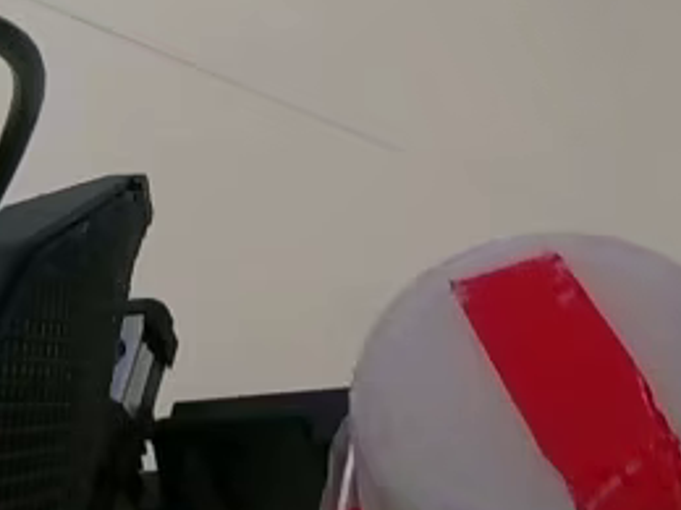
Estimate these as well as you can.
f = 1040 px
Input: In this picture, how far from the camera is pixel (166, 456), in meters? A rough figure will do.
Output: approximately 0.15 meters
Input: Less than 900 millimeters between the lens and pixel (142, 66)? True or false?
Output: true
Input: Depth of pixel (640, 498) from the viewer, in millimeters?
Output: approximately 79 millimeters
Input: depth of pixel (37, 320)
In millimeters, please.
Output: approximately 77 millimeters
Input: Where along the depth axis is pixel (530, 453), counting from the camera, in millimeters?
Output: approximately 81 millimeters
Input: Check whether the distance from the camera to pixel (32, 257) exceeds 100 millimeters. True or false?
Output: false
